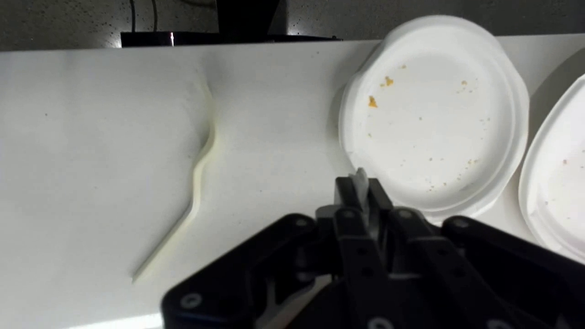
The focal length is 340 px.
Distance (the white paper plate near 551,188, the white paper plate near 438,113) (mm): 122
